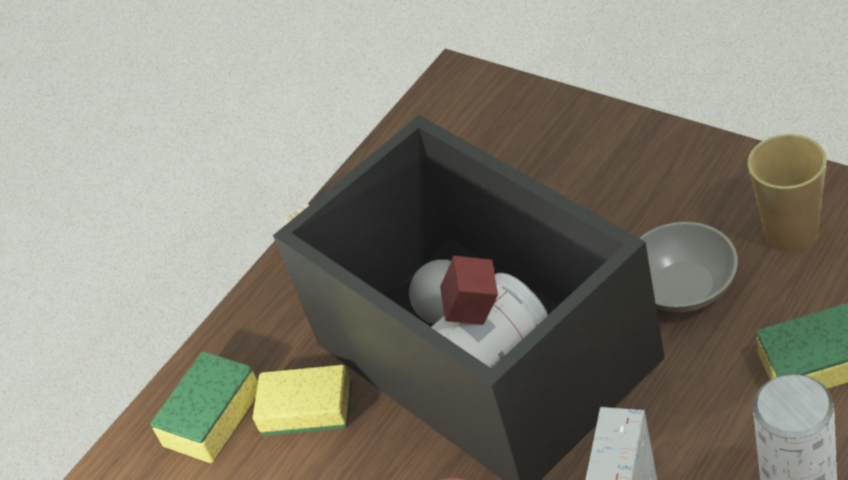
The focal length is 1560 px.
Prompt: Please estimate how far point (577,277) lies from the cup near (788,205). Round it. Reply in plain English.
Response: Point (577,277) and the cup near (788,205) are 0.2 m apart.

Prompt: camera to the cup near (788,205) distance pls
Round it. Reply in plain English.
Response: From the viewpoint of this photo, the cup near (788,205) is 1.5 m away.

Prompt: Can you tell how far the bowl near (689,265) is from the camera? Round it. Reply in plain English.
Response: The estimated depth of the bowl near (689,265) from the camera is 1.6 m.

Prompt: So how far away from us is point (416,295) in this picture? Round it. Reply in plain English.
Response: The z-distance from the camera to point (416,295) is 1.6 m.

